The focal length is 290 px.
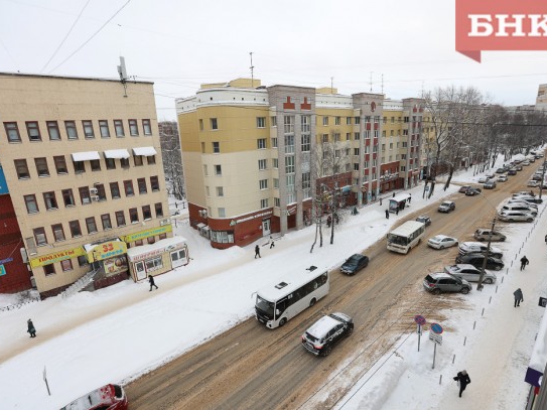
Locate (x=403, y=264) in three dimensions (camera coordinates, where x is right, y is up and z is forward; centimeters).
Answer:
(1217, -557, 2780)

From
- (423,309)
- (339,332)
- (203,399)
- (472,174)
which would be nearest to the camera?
(203,399)

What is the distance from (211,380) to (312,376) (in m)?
5.52

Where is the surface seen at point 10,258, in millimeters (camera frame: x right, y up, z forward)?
(-23068, -4676, 24691)

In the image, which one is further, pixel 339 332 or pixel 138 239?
pixel 138 239

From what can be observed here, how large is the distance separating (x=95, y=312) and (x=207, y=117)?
2102cm

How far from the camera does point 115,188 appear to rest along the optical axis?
88.5ft

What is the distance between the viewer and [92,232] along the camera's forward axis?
26.1 m

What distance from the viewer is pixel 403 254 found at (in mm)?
29884

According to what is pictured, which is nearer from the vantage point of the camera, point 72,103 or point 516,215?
point 72,103

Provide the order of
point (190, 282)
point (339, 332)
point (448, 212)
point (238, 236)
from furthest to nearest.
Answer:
point (448, 212) > point (238, 236) > point (190, 282) > point (339, 332)

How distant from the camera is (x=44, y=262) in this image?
78.7ft

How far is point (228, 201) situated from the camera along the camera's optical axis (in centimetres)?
3243

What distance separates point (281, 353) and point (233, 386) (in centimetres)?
349

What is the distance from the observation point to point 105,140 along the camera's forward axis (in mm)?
25640

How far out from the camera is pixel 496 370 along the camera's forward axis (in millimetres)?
15431

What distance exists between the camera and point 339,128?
43391 mm

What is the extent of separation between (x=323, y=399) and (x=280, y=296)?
247 inches

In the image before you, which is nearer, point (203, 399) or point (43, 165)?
point (203, 399)

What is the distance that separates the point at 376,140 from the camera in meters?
49.1

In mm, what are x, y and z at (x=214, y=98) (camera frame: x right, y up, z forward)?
(-6258, 11208, 30316)

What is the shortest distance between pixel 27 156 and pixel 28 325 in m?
12.8

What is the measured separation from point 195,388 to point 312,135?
30352mm
